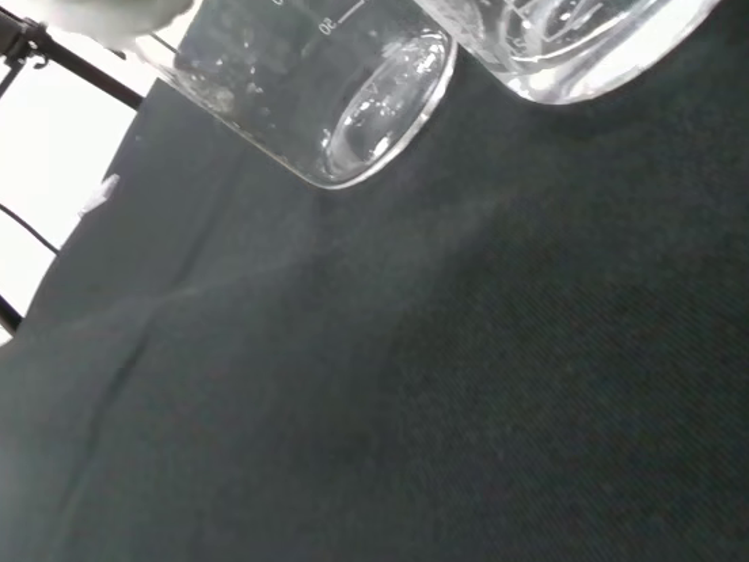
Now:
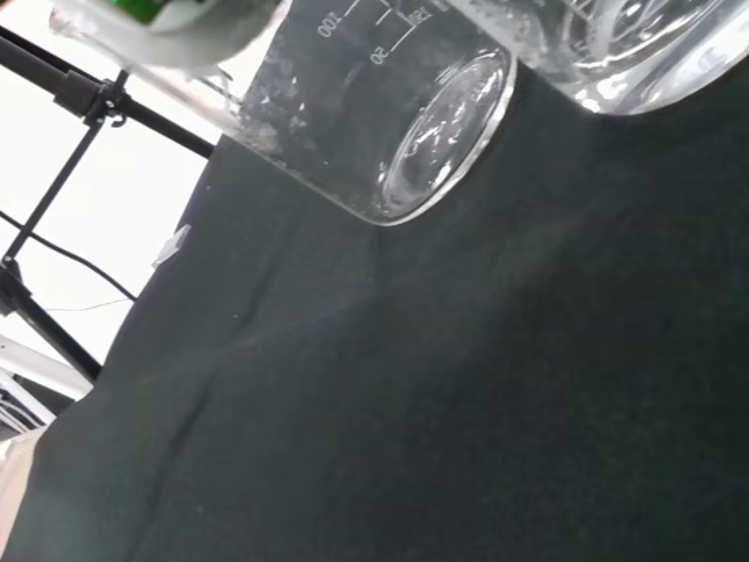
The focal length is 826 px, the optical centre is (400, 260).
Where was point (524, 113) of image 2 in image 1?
[462, 93]
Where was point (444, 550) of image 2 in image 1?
[381, 473]
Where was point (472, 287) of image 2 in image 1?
[411, 249]
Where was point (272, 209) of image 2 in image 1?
[210, 165]
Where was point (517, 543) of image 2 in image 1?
[445, 465]
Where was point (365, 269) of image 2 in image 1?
[308, 228]
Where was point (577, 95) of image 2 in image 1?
[510, 83]
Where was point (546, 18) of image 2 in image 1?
[489, 15]
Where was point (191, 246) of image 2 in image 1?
[121, 196]
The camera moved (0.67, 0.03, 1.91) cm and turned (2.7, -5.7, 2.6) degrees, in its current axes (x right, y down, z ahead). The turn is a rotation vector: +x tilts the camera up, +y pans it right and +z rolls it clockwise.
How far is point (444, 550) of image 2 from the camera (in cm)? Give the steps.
In image 1: (381, 473)
Lens distortion: small
Without the rotation = (381, 473) rotated by (-2.7, 5.7, -2.6) degrees = (474, 515)
Disparity in y = 515 - 550 = -35 px
Pixels from centre = 515 - 260 = 255 px
Depth = (focal length * move down - pixels from centre * move ahead) / disparity = (826 * 0.03 - 255 * 1.91) / (-35) = (24.78 - 487.05) / (-35) = -462.27 / (-35) = 13.2 cm
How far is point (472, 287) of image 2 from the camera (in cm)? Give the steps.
In image 1: (411, 249)
Lens distortion: small
Without the rotation = (411, 249) rotated by (-2.7, 5.7, -2.6) degrees = (494, 286)
Disparity in x = 494 - 472 = 22 px
Pixels from centre = 494 - 400 = 94 px
Depth = (focal length * move right - pixels from centre * move ahead) / disparity = (826 * 0.67 - 94 * 1.91) / 22 = (553.42 - 179.54) / 22 = 373.88 / 22 = 17.0 cm
